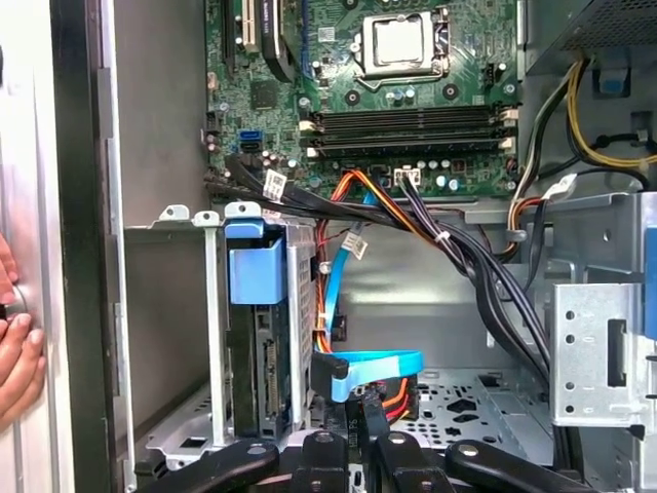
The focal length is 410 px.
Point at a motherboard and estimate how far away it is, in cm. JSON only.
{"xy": [393, 89], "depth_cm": 31.4}
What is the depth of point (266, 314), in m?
0.20
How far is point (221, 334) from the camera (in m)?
0.20
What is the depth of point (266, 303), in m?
0.19
